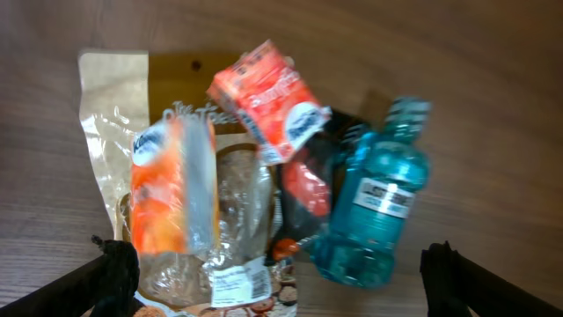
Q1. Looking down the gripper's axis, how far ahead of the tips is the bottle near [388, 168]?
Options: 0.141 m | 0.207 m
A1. 0.141 m

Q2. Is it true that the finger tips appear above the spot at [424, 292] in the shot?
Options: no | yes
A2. yes

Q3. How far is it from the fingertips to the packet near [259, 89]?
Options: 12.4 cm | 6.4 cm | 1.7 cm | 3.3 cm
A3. 12.4 cm

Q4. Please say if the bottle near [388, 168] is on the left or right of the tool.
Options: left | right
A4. right

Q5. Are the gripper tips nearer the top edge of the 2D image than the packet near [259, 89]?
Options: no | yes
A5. no

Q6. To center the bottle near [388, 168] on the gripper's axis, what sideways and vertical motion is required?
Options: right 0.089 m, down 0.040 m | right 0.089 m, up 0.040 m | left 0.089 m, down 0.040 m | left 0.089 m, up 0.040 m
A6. right 0.089 m, down 0.040 m

